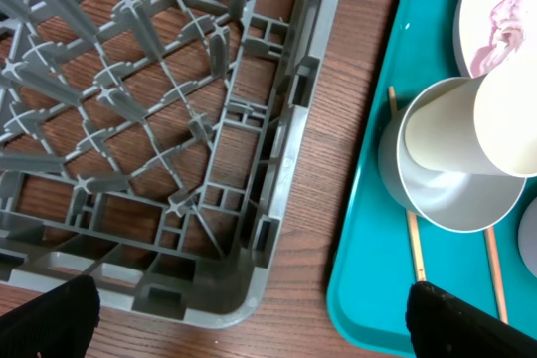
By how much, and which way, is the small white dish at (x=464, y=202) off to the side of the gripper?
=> Right 184mm.
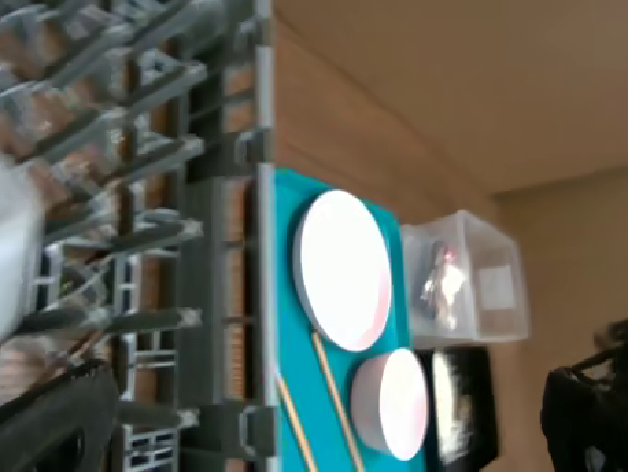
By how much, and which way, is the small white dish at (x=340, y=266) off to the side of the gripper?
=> Right 10mm.
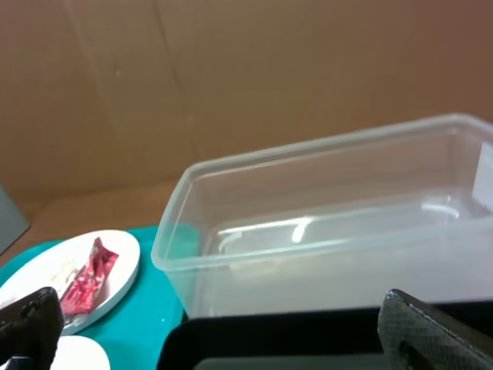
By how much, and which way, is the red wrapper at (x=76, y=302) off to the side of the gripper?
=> Left 153mm.
